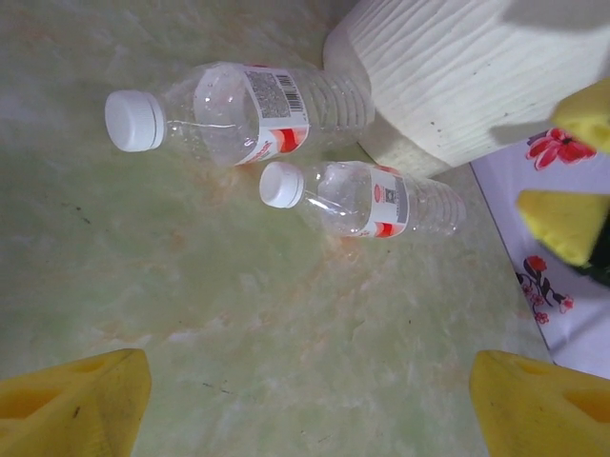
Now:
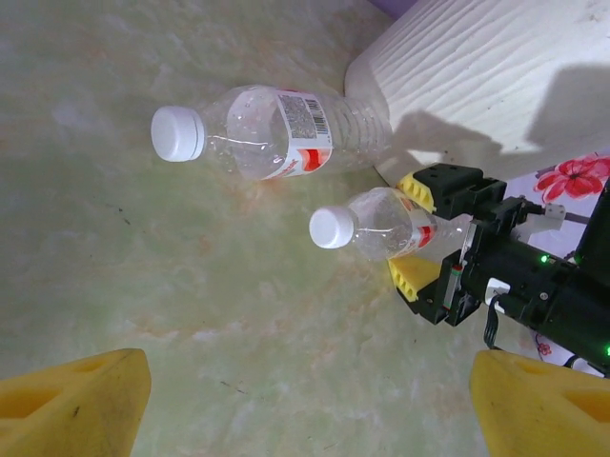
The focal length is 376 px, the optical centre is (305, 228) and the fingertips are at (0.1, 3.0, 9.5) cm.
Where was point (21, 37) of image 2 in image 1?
out of view
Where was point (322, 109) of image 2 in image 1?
[295, 85]
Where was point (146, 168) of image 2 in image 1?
[105, 161]
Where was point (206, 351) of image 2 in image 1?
[184, 353]
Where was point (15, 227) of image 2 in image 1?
out of view
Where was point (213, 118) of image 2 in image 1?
[173, 101]
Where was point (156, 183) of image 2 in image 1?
[117, 177]
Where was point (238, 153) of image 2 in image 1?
[206, 138]
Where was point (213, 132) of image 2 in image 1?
[174, 117]
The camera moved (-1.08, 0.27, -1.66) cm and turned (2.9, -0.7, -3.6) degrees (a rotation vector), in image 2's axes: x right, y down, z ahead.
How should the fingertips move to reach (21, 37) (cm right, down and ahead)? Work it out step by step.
Match in image 1: out of view, so can't triangulate
Depth by eye: about 21.0 cm
Right of the camera: about -16.0 cm
Down from the camera: about -10.8 cm
From the fingertips = (right, down, depth) - fingertips = (-16.0, -10.8, 21.0) - (0.1, 3.0, 9.5) = (-16.1, -13.8, 11.5) cm
Between the fingers? no
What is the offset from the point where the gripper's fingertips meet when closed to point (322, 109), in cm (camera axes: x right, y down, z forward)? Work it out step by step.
Match in image 1: (295, 85)
Lens distortion: small
Without the rotation = (295, 85) rotated by (-2.9, 0.7, 3.6) degrees = (308, 106)
Parallax in x = 308 - 322 = -14 px
Pixels from centre = 308 - 305 = 3 px
Depth = (focal length * move right - pixels from centre * move ahead) / parallax = (376 * (-1.08) - 3 * (-1.66)) / (-14) = (-406.08 - (-4.98)) / (-14) = -401.1 / (-14) = 28.7 cm
Right of the camera = (x - centre x) * depth / focal length = (322 - 305) * 28.7 / 376 = 1.3 cm
Down from the camera = (y - centre y) * depth / focal length = (109 - 228) * 28.7 / 376 = -9.1 cm
From the fingertips = (right, down, depth) - fingertips = (1.3, -9.1, 28.7) - (0.1, 3.0, 9.5) = (1.2, -12.1, 19.2) cm
Between the fingers? no
